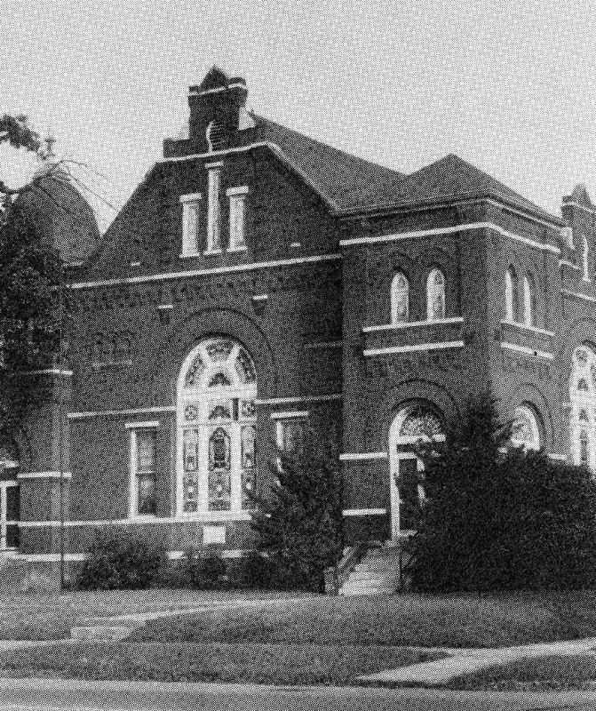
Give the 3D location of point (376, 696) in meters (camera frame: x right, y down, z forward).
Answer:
(0.80, 3.47, 14.80)

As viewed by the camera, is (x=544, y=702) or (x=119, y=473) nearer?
(x=544, y=702)

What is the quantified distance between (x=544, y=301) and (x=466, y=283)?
3.34 m

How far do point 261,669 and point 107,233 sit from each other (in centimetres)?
2564

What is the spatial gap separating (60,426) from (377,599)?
13.9 metres

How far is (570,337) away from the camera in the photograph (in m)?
39.6

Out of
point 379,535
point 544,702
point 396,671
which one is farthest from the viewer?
point 379,535

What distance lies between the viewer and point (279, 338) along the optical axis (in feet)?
124

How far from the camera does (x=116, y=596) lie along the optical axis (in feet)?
111

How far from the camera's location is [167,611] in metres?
27.2

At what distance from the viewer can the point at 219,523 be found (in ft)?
125

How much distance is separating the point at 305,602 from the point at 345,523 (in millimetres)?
6242

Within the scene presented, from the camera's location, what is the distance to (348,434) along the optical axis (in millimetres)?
35094

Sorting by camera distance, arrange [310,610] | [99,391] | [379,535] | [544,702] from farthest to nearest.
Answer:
[99,391] > [379,535] > [310,610] > [544,702]

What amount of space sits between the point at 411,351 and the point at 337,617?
11136mm

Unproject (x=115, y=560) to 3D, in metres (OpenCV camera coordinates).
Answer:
(-4.75, 5.35, 37.97)

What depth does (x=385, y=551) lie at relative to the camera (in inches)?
1328

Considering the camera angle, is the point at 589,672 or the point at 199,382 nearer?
the point at 589,672

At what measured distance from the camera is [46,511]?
3969 cm

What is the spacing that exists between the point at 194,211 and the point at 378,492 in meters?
10.2

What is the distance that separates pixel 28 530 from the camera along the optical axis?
130 ft

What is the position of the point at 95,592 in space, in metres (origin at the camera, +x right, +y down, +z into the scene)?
(-5.10, 5.96, 36.62)

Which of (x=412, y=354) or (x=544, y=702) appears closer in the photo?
(x=544, y=702)
